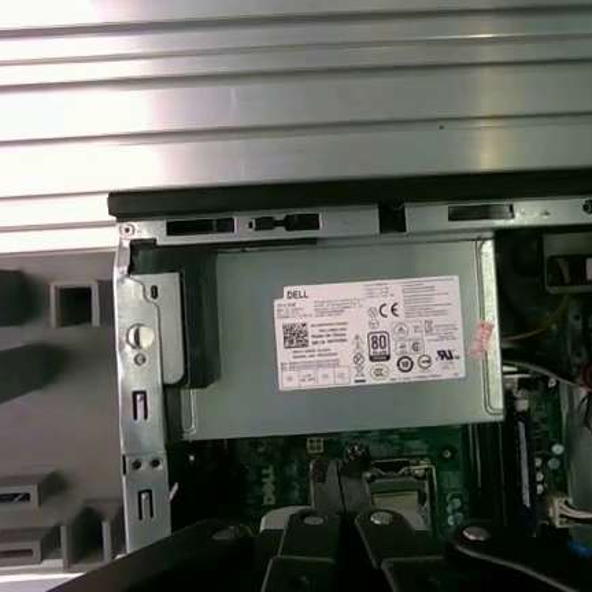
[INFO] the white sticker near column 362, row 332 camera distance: 224 millimetres
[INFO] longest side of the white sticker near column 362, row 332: 77 millimetres
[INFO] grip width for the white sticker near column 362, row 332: 42 millimetres
